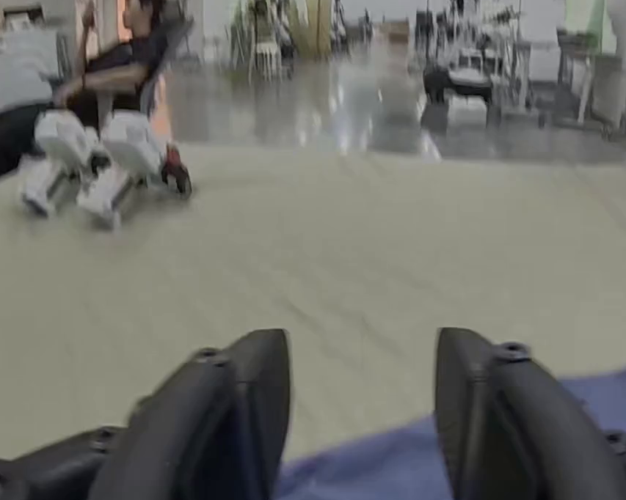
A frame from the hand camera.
Estimate depth: the point at (555, 16). Report lengths in metres. Leave out the unit.
4.3

Between the point at (197, 211) and the point at (346, 42), how far is it, in metres? Leave out the unit.
6.6

i need the depth for the point at (381, 339)
Report lengths in metres. Leave out the unit.
0.5

Range to the point at (510, 117), in metres? Leave out the unit.
3.4

How much farther than the point at (498, 446) is the point at (621, 27) from the camera, in metres? Leave out the unit.
2.5

What is the true 3D distance from the point at (498, 446) to the point at (555, 16), in metres? Leave out the unit.
6.1

